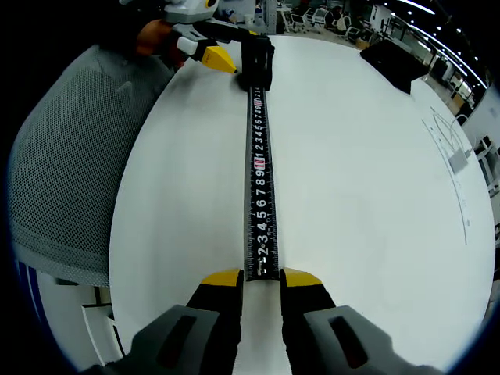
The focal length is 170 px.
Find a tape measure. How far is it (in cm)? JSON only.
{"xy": [261, 259], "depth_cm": 11.8}
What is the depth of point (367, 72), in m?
0.28
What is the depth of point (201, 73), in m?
0.27
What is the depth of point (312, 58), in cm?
28.6
